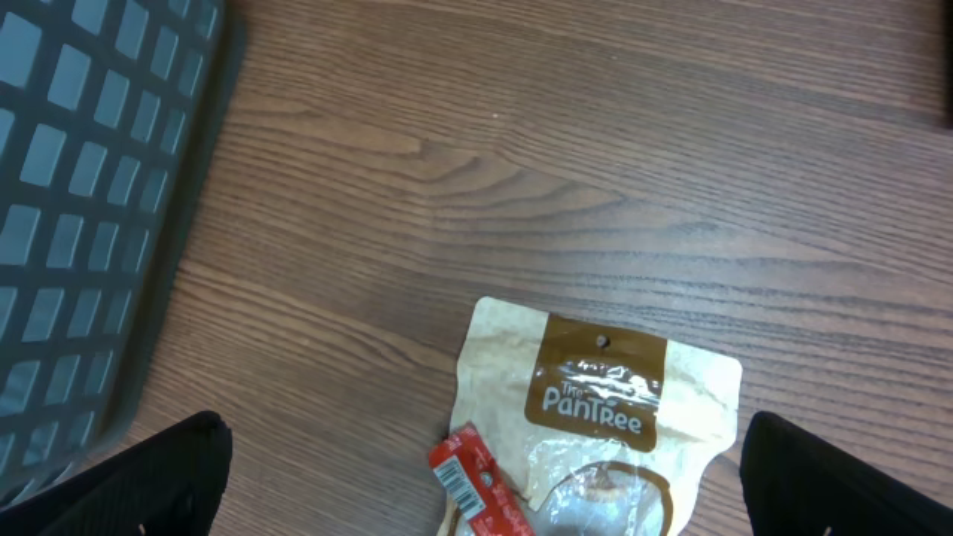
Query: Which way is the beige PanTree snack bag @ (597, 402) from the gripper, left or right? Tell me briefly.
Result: Should be right.
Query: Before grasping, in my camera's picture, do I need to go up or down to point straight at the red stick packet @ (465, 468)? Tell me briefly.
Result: Looks like down.
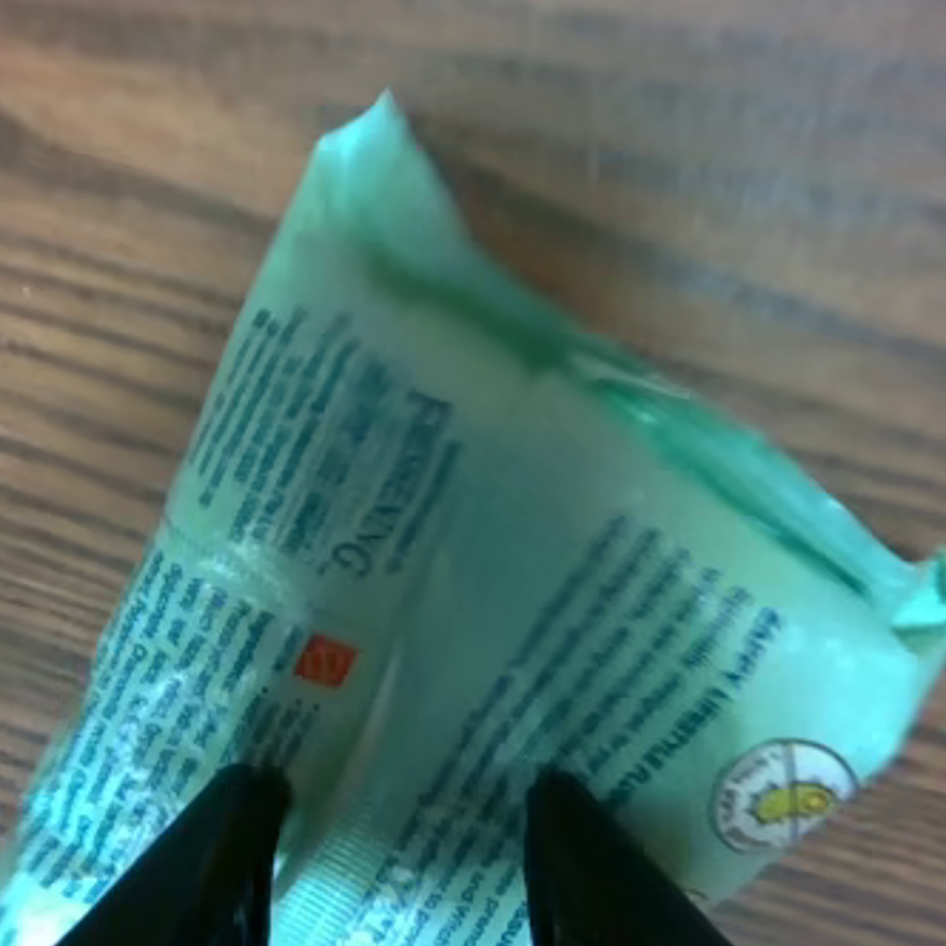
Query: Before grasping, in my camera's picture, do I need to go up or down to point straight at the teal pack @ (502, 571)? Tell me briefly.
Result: Looks like up.
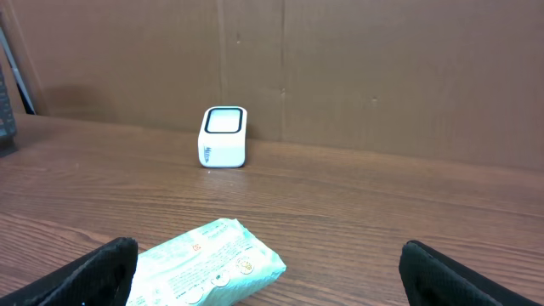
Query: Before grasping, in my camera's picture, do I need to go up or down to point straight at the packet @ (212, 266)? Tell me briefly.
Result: Looks like down.
